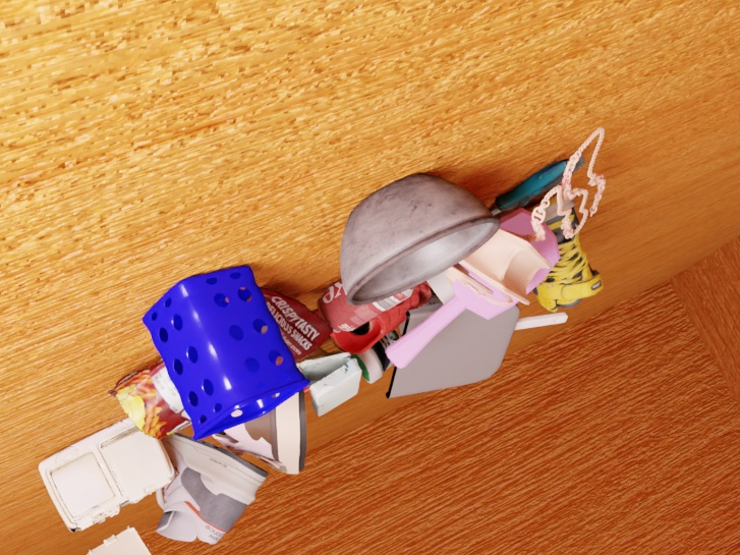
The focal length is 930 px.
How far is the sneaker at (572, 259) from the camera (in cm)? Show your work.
Opposite edges: (551, 201), (601, 290)
Real size across the view: about 12.7 cm
Size in pixels = sqrt((601 - 551)^2 + (290 - 201)^2) = 102 px
Distance = focal length * real size / size in pixels = 930 * 12.7 / 102 = 115.8 cm
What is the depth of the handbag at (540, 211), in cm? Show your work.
Opposite edges: (604, 129), (496, 289)
Real size across the view: about 19.3 cm
Size in pixels = sqrt((604 - 496)^2 + (289 - 129)^2) = 193 px
Distance = focal length * real size / size in pixels = 930 * 19.3 / 193 = 93.0 cm
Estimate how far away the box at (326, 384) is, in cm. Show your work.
Opposite edges: (308, 390), (362, 369)
Real size across the view: about 7.4 cm
Size in pixels = sqrt((362 - 308)^2 + (390 - 369)^2) = 58 px
Distance = focal length * real size / size in pixels = 930 * 7.4 / 58 = 118.7 cm
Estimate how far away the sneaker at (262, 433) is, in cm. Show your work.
Opposite edges: (212, 436), (306, 436)
Real size across the view: about 12.6 cm
Size in pixels = 306 - 212 = 94 px
Distance = focal length * real size / size in pixels = 930 * 12.6 / 94 = 124.7 cm
